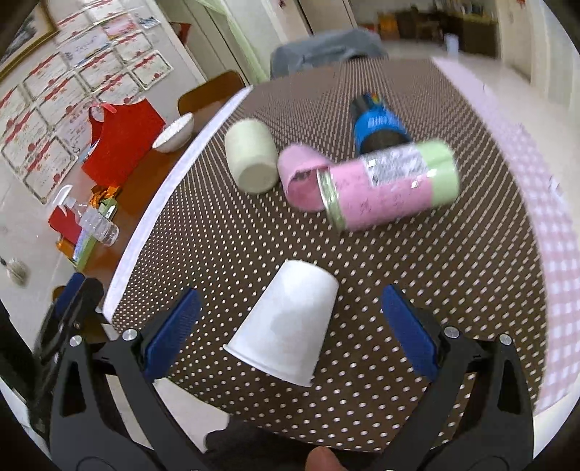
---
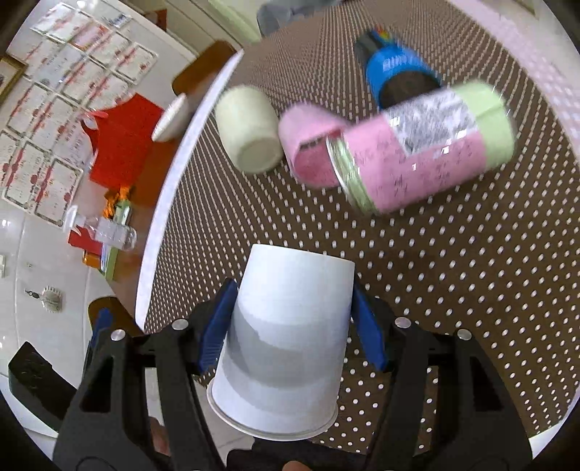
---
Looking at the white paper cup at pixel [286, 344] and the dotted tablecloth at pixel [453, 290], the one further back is the dotted tablecloth.
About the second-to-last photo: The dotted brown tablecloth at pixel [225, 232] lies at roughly 30.2 centimetres from the camera.
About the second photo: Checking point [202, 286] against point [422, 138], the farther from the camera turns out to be point [202, 286].
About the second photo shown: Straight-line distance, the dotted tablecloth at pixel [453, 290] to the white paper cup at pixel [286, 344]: 12.3 centimetres.
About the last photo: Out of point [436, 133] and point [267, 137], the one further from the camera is point [267, 137].
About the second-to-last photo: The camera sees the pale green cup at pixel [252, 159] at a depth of 27.0 centimetres.
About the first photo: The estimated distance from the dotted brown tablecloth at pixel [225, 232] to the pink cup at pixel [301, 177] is 13.7 centimetres.
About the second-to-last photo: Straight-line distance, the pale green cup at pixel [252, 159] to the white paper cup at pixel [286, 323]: 19.9 centimetres.
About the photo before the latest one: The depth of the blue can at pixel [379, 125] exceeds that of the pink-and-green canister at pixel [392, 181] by 4.5 centimetres.
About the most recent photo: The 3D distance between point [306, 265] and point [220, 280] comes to 18.6 centimetres.
